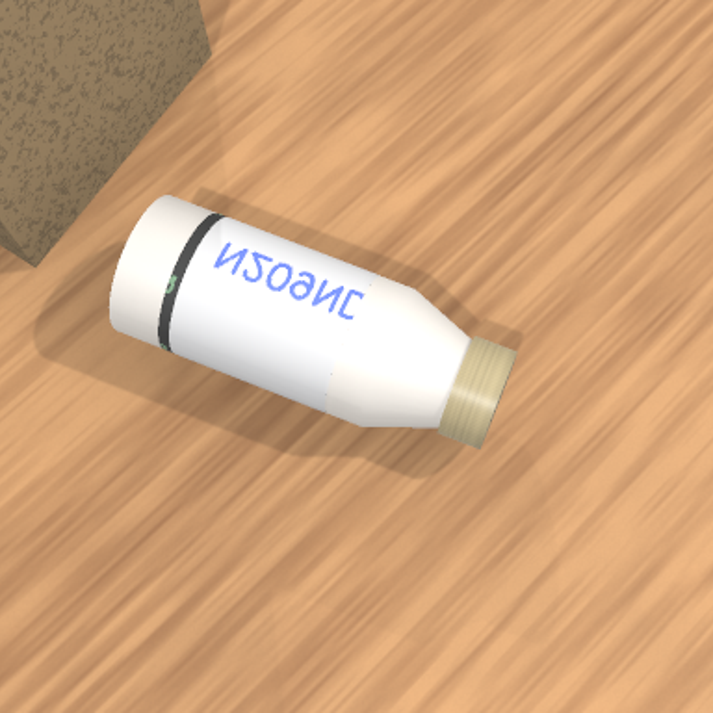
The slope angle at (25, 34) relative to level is 90°.
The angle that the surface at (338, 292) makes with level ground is 18°.
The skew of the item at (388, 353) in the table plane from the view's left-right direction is 23°.
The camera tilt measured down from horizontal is 72°.
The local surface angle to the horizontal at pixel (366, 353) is 20°.
